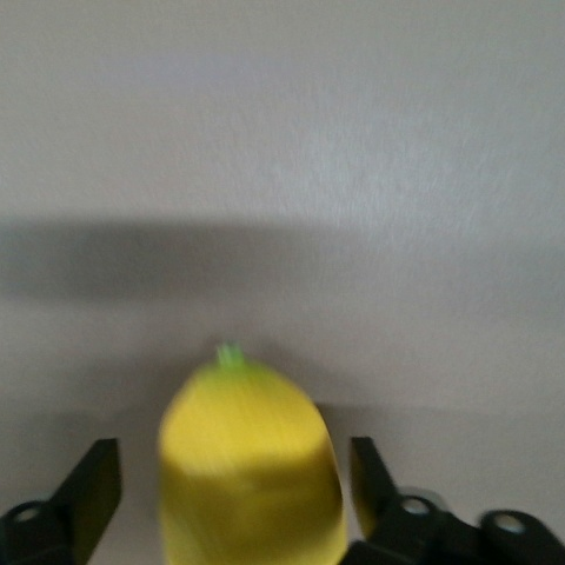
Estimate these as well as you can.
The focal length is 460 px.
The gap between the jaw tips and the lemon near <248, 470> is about 40mm.
